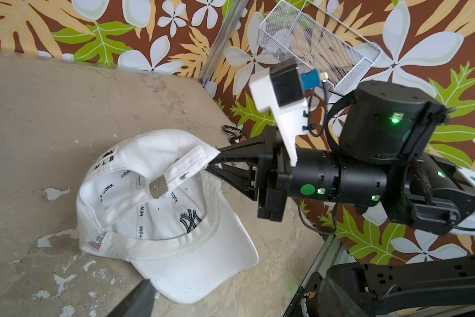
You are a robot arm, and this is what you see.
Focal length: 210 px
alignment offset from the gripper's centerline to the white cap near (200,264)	Left by 6.1cm / down by 18.8cm.
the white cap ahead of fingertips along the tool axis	17.7cm.
